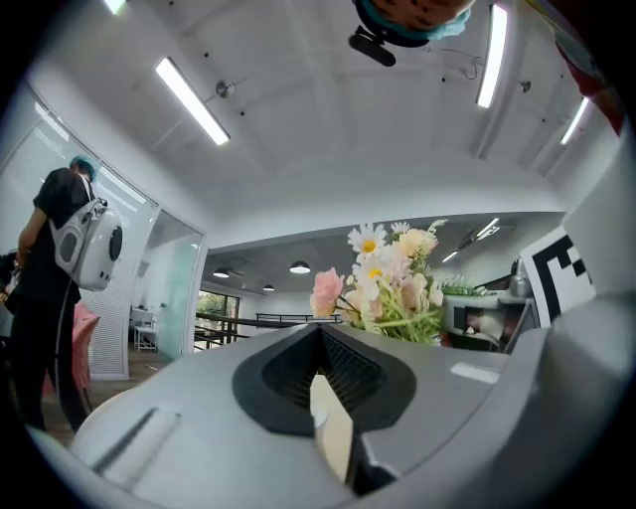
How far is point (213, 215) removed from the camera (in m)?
2.60

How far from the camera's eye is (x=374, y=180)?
2094 mm

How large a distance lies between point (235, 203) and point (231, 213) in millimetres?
250

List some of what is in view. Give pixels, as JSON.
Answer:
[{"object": "vase", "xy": [337, 442]}]

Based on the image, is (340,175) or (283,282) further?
(283,282)

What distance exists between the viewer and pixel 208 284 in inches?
210.70

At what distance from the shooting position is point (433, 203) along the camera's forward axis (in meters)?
1.72

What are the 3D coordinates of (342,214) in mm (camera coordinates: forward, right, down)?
(2008, 330, -520)

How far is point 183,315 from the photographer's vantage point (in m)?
1.84

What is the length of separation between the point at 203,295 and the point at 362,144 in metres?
7.29

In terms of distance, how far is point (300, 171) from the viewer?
101.40 inches

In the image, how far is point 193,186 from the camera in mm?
2125

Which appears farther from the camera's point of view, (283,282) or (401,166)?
(283,282)

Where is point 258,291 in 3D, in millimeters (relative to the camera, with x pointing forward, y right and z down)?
(6784, -2844, 1905)

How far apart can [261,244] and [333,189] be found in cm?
142.5

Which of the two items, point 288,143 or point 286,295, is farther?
point 286,295

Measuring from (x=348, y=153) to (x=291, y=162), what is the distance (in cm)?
108.6

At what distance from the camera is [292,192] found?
2.43 m
